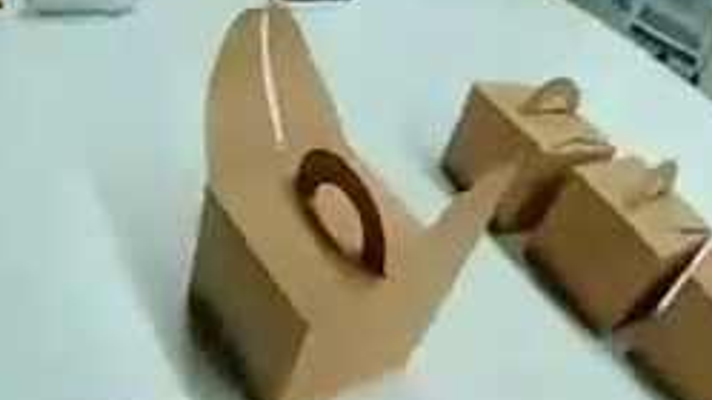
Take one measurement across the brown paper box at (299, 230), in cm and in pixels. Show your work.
Actual span ≈ 13.9 cm
Edges: (208, 163), (427, 324)
Span in the image = √((427 - 208)² + (324 - 163)²) = 272 px
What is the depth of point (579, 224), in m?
0.396
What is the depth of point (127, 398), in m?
0.274
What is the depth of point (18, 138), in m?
0.413
